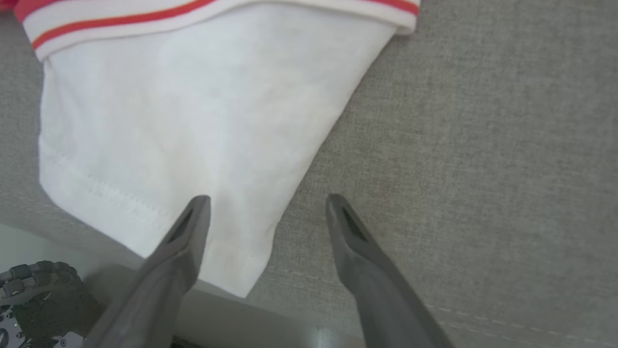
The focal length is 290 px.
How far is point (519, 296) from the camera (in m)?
0.098
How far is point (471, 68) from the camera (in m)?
0.092
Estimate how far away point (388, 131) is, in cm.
9.9
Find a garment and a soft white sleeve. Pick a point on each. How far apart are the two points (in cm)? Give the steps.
Garment: at (208, 55), depth ≈ 10.0 cm
Soft white sleeve: at (189, 111), depth ≈ 10.7 cm
Offset across the image ≈ 2.0 cm
Depth offset = 10.7 - 10.0 = 0.7 cm
Total distance = sqrt(offset across the image^2 + depth offset^2) = sqrt(2.0^2 + 0.7^2) = 2.1 cm
